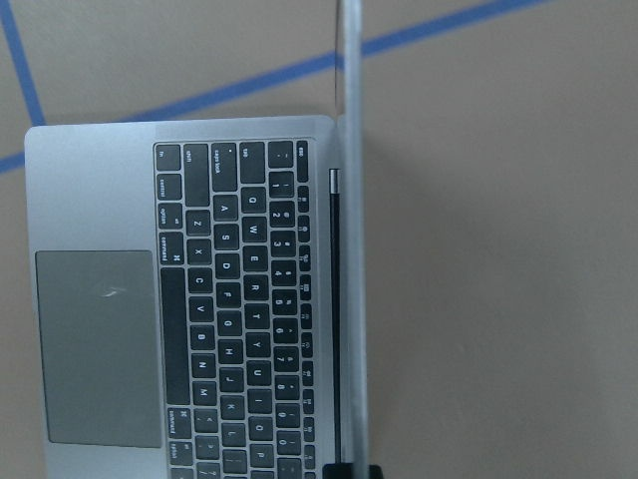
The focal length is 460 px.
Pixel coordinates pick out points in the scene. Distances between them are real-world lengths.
| est. distance the spot at pixel (x=511, y=411) to the spot at pixel (x=135, y=119) | 320 millimetres |
| the spot at pixel (x=64, y=446) camera range | 312 millimetres |
| depth at the spot at pixel (x=17, y=86) | 322 millimetres |
